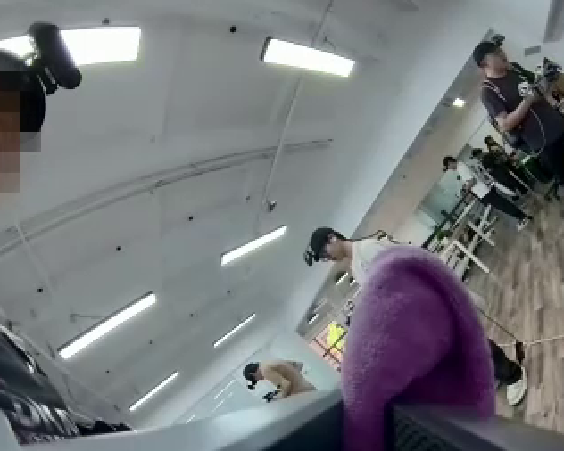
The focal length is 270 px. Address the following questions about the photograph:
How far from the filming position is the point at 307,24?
255.2 centimetres

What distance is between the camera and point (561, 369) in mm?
745

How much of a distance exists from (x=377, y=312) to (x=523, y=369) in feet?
5.873

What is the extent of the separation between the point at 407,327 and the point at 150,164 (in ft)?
9.883

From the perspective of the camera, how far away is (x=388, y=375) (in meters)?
0.084

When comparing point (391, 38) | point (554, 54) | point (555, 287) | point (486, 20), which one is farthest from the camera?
point (391, 38)

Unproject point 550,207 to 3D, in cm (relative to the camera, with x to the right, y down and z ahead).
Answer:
(341.0, -36.2, 241.5)

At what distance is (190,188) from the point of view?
346.9 cm

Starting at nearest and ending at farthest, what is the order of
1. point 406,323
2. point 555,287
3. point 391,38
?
point 406,323
point 555,287
point 391,38

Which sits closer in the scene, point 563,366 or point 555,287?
point 563,366

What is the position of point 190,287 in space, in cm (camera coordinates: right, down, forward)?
(-167.7, 107.5, 493.0)

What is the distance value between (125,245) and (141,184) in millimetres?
1009

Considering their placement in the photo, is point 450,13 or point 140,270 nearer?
point 450,13

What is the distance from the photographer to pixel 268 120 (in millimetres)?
3388

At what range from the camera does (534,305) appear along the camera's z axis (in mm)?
1394

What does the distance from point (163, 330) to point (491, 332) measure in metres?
5.488

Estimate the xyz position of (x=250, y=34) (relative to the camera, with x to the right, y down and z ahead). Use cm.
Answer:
(-37.7, -175.0, 237.1)

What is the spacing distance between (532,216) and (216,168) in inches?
171.45

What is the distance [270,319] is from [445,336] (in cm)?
631.3

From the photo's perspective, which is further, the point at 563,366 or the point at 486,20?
the point at 486,20

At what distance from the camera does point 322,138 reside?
4.349 m

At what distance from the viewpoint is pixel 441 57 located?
2848 millimetres

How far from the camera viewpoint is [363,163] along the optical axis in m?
4.225
